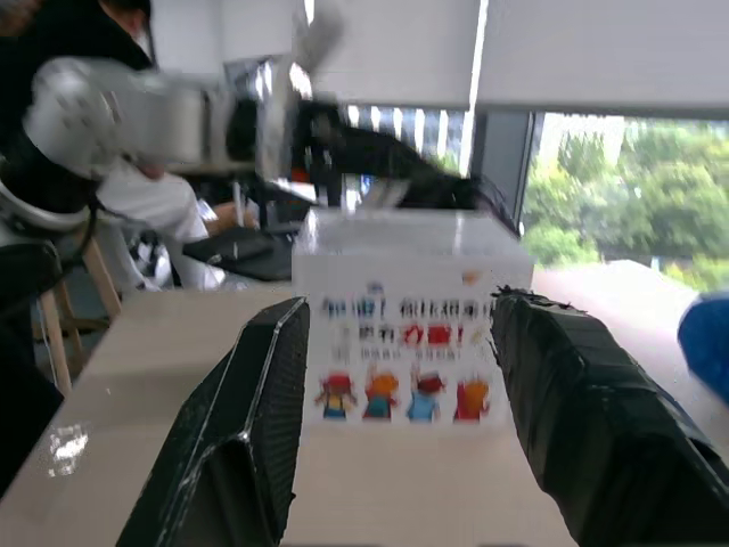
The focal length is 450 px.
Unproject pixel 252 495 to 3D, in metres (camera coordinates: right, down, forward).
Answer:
(-0.015, 0.032, 0.064)

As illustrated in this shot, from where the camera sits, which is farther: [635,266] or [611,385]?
[635,266]

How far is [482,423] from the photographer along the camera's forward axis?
1.144ft

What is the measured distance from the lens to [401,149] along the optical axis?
30.2 cm

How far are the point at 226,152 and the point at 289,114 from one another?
5.3 cm

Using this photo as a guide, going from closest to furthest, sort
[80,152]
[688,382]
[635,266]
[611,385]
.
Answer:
[611,385]
[80,152]
[688,382]
[635,266]

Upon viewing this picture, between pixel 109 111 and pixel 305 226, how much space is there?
0.157 m

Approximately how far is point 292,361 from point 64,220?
0.316m

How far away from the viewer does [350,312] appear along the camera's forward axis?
1.095ft

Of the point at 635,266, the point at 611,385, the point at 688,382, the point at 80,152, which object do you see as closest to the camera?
the point at 611,385

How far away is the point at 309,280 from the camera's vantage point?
322mm

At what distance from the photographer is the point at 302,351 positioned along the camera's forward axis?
3.62 inches

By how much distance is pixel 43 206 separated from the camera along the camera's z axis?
0.308m

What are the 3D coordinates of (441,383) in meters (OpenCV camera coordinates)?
(0.063, 0.085, 0.345)

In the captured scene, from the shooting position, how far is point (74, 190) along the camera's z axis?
31.4cm

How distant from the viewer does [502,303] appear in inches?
3.91

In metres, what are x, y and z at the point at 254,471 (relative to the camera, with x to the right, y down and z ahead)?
(-0.015, 0.028, 0.062)

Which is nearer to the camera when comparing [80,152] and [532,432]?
[532,432]

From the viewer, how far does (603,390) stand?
6.3 cm

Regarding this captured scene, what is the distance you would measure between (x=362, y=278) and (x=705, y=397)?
318 mm

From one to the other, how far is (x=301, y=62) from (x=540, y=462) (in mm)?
272

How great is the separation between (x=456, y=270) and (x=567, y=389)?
10.11 inches
